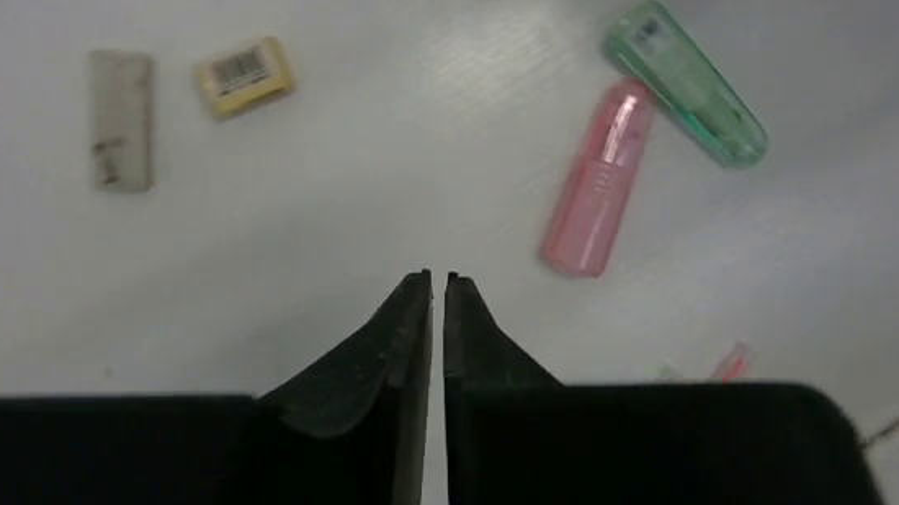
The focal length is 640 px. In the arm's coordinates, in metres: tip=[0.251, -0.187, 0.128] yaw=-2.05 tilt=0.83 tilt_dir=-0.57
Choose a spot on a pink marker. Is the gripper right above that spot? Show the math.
Pink marker: at (585, 223)
Where the gripper would land: (424, 239)
Error right in the image: about 0.068 m
Error up in the image: about 0.006 m
Image right, in the arm's axes = (cos(yaw), sin(yaw)) = (cos(-2.05), sin(-2.05)) = (-0.461, -0.887)
Image up, in the arm's axes = (-sin(yaw), cos(yaw)) = (0.887, -0.461)
Move = error right * image right + error up * image up = 0.068 * (-0.461, -0.887) + 0.006 * (0.887, -0.461) = (-0.026, -0.063) m
Target = tip + move = (0.251, -0.187) + (-0.026, -0.063) = (0.225, -0.250) m
Distance to move = sqrt((-0.026)^2 + (-0.063)^2) = 0.068 m
Lined up (within 0.02 m)? 0.068 >= 0.02, so no
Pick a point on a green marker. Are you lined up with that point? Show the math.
Green marker: at (648, 43)
Where the gripper would land: (424, 239)
Error right in the image: about 0.093 m
Error up in the image: about 0.081 m
Image right, in the arm's axes = (cos(yaw), sin(yaw)) = (cos(-2.05), sin(-2.05)) = (-0.461, -0.887)
Image up, in the arm's axes = (-sin(yaw), cos(yaw)) = (0.887, -0.461)
Move = error right * image right + error up * image up = 0.093 * (-0.461, -0.887) + 0.081 * (0.887, -0.461) = (0.029, -0.120) m
Target = tip + move = (0.251, -0.187) + (0.029, -0.120) = (0.280, -0.307) m
Distance to move = sqrt(0.029^2 + (-0.120)^2) = 0.123 m
Lined up (within 0.02 m)? 0.123 >= 0.02, so no
